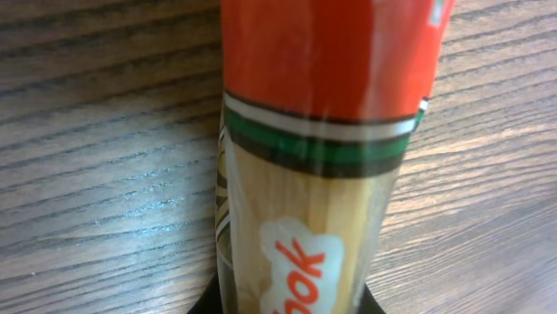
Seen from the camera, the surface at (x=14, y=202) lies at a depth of 3.8 inches.
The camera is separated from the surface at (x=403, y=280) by 8.2 inches.
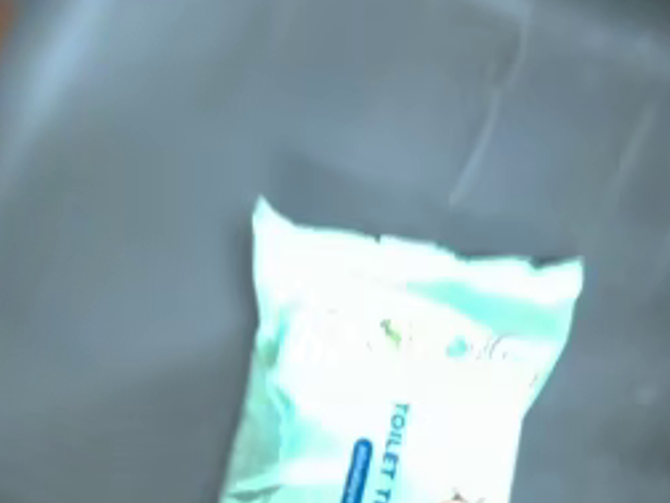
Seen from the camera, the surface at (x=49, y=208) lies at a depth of 9.6 inches.
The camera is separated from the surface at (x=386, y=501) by 9.0 inches.
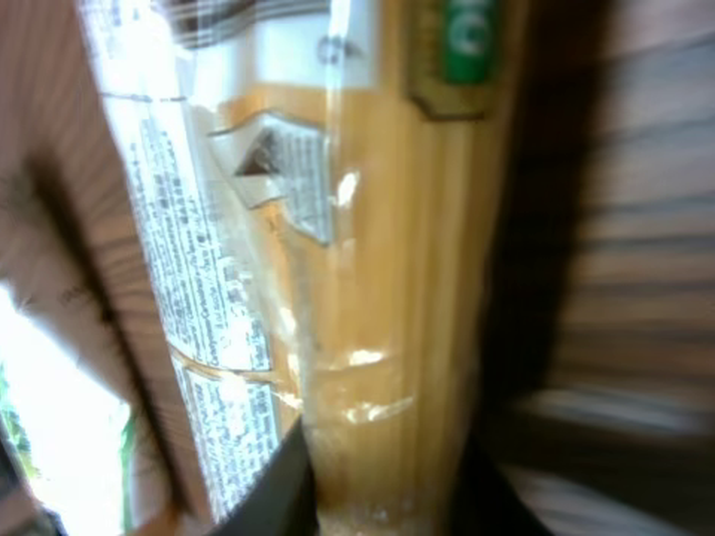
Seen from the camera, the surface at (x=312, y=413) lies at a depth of 2.7 inches.
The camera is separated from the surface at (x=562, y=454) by 3.2 inches.
